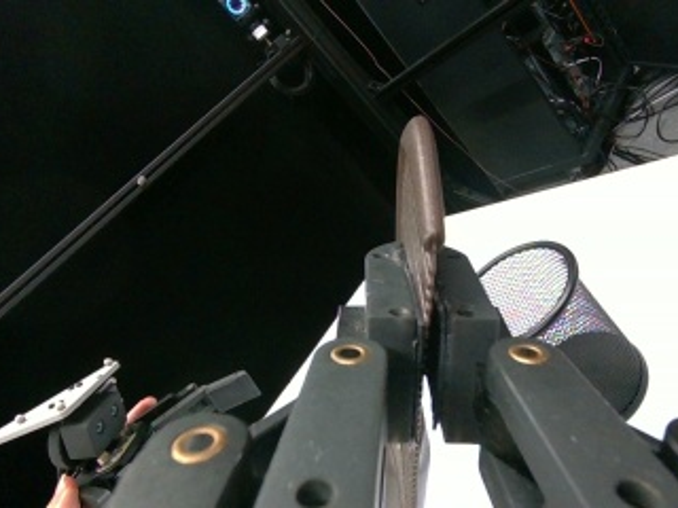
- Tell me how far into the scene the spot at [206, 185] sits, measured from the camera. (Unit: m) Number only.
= 1.33
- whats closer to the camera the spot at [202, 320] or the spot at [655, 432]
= spot at [655, 432]
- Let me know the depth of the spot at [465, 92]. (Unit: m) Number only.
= 1.56
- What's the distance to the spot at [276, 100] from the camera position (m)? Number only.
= 1.46
